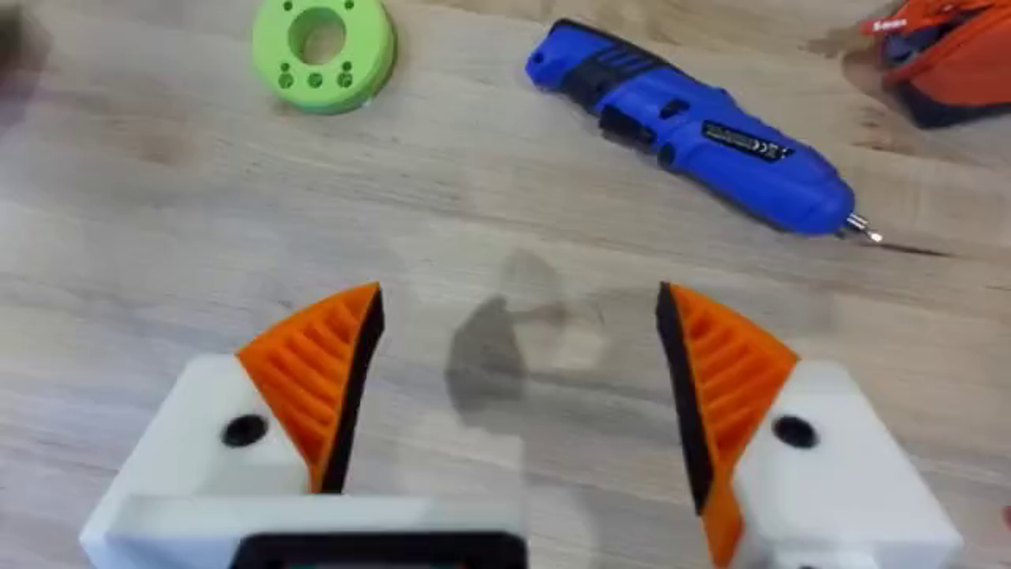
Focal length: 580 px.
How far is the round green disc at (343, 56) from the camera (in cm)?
36.8
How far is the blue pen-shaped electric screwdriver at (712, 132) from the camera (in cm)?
31.9
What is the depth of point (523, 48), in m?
0.38
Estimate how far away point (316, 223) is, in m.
0.38
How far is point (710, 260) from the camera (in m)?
0.36
